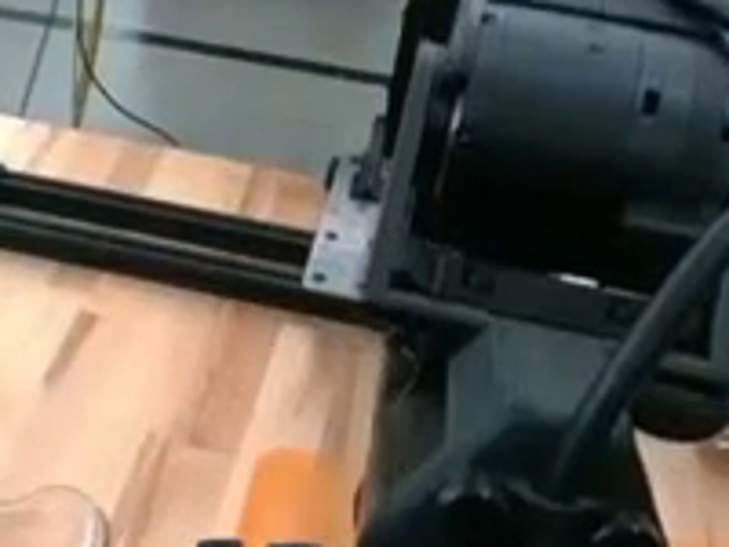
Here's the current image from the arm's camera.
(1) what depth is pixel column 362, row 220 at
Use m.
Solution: Around 0.871 meters.
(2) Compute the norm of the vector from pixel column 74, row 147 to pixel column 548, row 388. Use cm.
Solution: Around 75.9 centimeters.
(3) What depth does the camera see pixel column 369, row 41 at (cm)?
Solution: Around 329.6 centimeters.
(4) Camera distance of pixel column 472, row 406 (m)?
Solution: Around 0.226 meters.
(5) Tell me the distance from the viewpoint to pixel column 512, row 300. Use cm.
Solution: Around 26.3 centimeters.
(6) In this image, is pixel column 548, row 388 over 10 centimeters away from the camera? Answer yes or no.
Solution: Yes.
